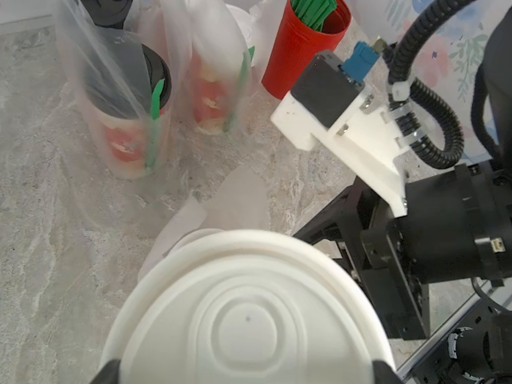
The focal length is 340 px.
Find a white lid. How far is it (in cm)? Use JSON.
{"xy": [247, 336], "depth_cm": 9.0}
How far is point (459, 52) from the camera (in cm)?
66.9
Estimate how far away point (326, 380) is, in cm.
8.9
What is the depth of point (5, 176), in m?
0.447
